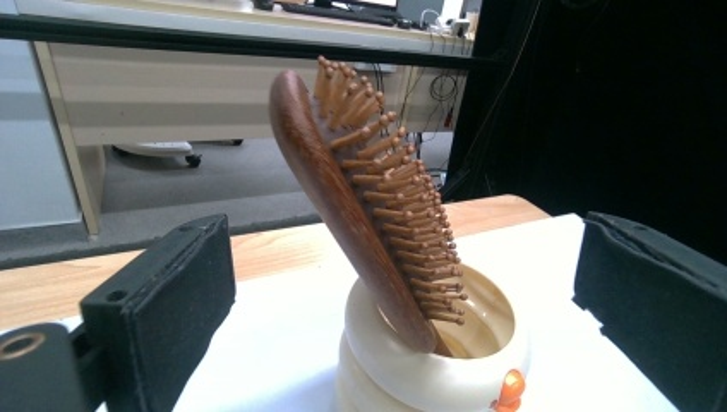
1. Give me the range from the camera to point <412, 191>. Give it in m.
0.124 m
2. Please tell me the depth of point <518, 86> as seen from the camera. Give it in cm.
127.7 cm
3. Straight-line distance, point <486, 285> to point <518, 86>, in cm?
123.7 cm
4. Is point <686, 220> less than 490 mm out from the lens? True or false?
False
